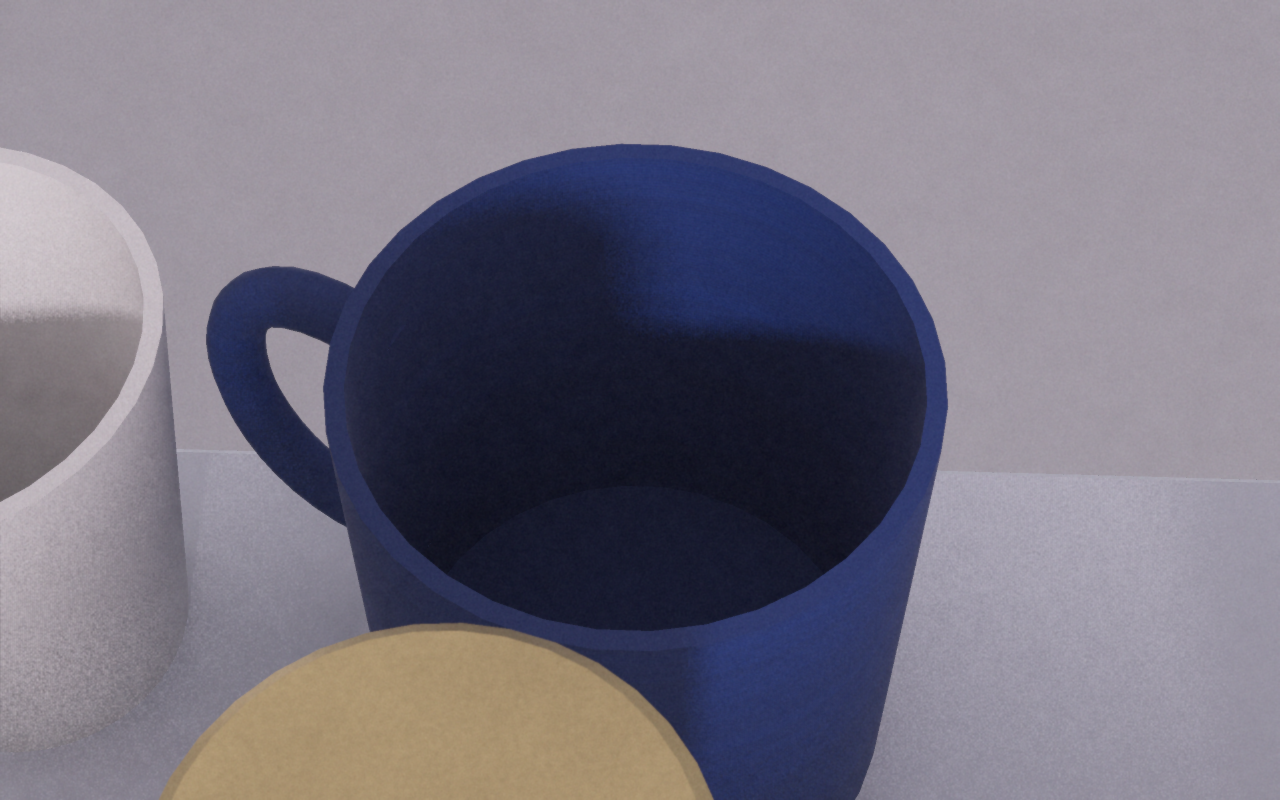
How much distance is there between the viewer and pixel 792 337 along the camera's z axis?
13.32 inches

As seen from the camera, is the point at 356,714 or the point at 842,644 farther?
the point at 842,644

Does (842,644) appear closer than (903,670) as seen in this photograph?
Yes

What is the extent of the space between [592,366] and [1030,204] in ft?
3.37

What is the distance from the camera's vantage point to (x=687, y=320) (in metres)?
0.35

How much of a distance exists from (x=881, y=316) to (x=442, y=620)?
0.08m

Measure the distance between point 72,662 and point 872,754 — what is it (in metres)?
0.14

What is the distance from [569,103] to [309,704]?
1.21 meters

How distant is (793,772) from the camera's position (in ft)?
1.03

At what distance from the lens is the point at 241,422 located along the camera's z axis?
35.4 cm

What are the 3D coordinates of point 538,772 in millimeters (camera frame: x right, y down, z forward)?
(-10, 37, 200)

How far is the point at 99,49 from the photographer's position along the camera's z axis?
142.3 centimetres

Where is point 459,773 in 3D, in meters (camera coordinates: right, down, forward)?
(-0.018, 0.037, 0.200)

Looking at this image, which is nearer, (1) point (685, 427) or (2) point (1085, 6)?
(1) point (685, 427)

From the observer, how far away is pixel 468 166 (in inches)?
53.56

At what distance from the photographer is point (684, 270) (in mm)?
337

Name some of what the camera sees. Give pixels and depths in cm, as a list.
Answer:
- mug (629, 439): 38.0 cm

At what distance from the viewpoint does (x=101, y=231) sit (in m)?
0.33
